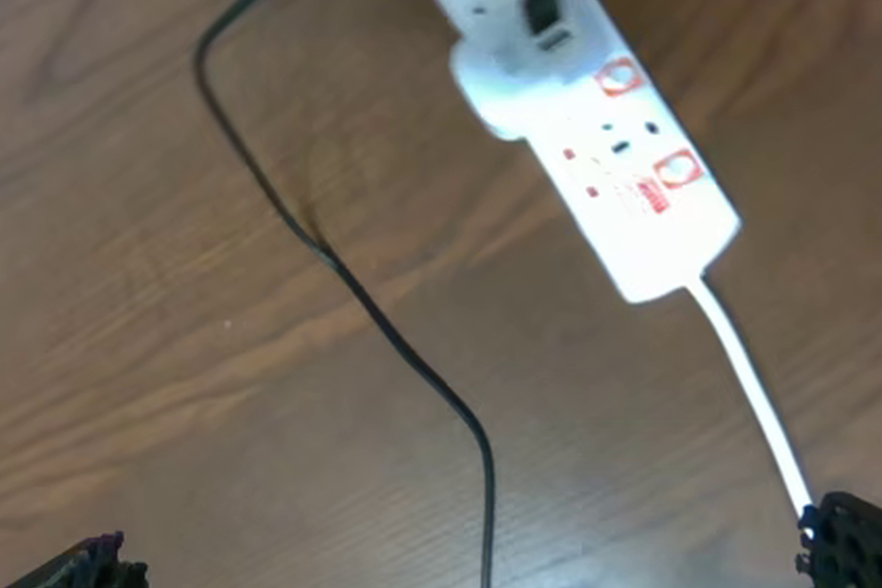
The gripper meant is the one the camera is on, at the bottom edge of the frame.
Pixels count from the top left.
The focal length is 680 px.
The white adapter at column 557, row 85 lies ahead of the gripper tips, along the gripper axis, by 0.253 metres.
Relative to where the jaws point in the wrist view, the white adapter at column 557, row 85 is 0.042 metres up.
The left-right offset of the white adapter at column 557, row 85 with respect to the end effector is 0.051 metres right.
